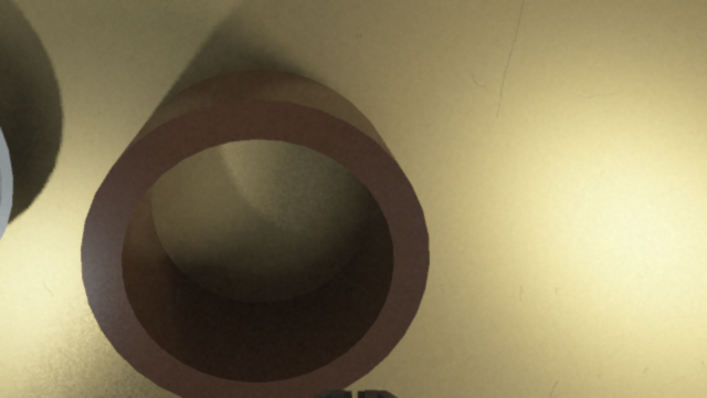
Q: Find the distance between the surface at [221, 395] and the camera.
A: 19.1 centimeters or so.
Q: is the surface at [703, 51] behind the surface at [53, 19] depth-wise
A: Yes.
Q: how far the surface at [475, 263] from the surface at [457, 1]
A: Around 9.7 centimeters.
Q: Work out how far the surface at [78, 167] is from the camera's viewpoint.
A: About 20.9 centimeters from the camera.
Q: How far is the surface at [53, 19] to the surface at [703, 51]?
A: They're about 21.7 centimeters apart.
